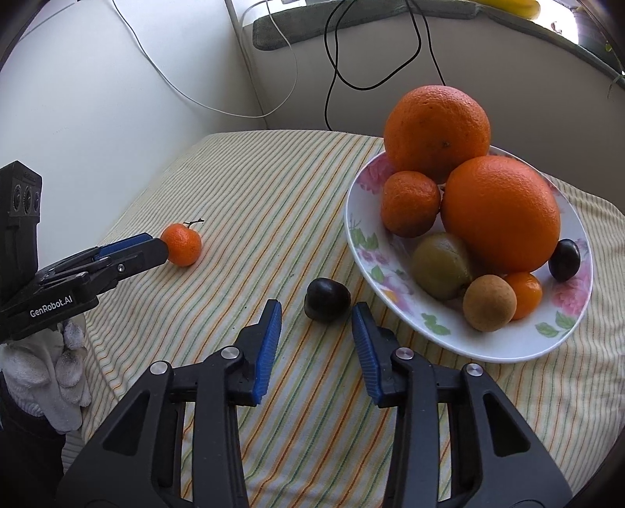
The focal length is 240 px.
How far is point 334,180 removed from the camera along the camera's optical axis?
0.688ft

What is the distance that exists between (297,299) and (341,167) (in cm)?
13.6

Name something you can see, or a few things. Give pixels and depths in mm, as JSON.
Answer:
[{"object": "dark plum", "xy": [327, 299], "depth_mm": 121}, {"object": "flowered plate", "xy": [508, 347], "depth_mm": 73}, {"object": "mandarin", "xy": [181, 244], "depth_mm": 169}]

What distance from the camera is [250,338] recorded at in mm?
83

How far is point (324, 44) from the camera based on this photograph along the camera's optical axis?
300mm

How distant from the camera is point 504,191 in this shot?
8.4 centimetres

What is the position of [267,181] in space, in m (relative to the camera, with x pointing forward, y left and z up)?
(0.230, 0.046, 0.065)

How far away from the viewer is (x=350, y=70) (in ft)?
1.114

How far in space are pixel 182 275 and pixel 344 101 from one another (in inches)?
16.14

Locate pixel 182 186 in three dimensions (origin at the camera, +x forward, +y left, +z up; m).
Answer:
(0.276, 0.174, 0.081)

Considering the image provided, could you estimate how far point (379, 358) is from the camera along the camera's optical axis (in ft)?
0.248

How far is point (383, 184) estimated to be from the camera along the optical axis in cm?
16.1

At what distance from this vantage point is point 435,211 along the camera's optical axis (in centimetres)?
11.5

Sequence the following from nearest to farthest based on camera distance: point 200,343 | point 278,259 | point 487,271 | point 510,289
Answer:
point 510,289 < point 487,271 < point 200,343 < point 278,259

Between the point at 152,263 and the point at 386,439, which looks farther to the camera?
the point at 152,263

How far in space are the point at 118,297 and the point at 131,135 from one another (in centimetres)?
26.1

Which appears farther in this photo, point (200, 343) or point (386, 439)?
point (200, 343)

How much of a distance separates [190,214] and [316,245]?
0.149m
